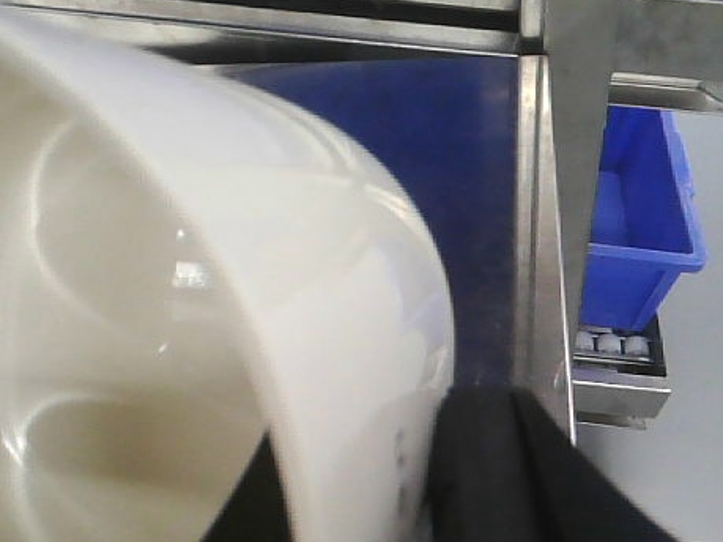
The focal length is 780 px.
**Question:** How much distance separates the camera from the smaller blue crate at <632, 218>? Give it in cm. A rough figure will do. Number only.
**Answer:** 116

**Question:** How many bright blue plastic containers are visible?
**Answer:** Just one

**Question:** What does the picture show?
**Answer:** A glossy white, rounded hollow object fills the left side up close, with metal framing, a dark blue panel and a blue plastic container behind it.

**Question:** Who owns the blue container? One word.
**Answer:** Unknown

**Question:** Of point <328, 501> and the point at <137, 290>, which sits deeper in the scene?
**Answer:** point at <137, 290>

